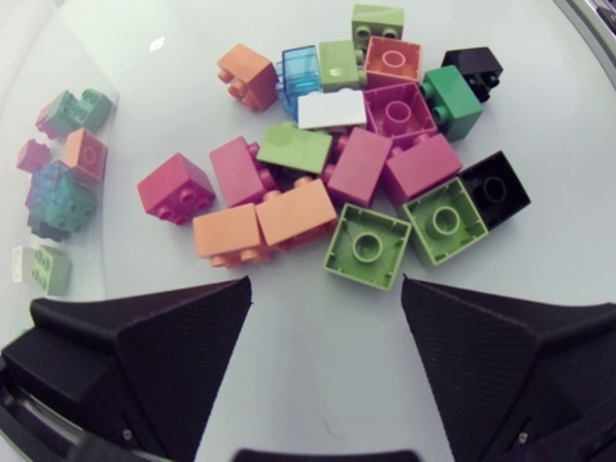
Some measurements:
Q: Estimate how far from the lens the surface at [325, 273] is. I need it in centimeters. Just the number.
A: 14.8
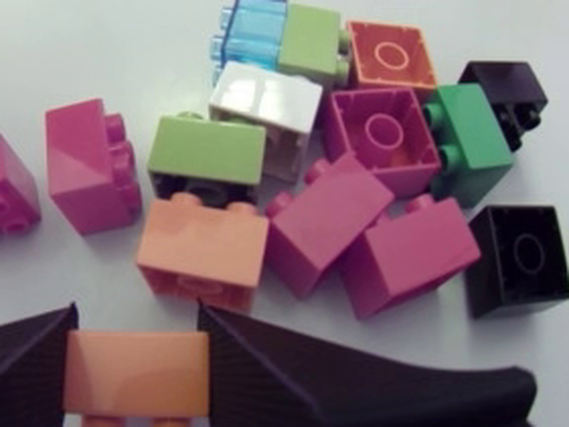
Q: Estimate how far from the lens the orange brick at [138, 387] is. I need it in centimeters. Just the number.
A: 8.8
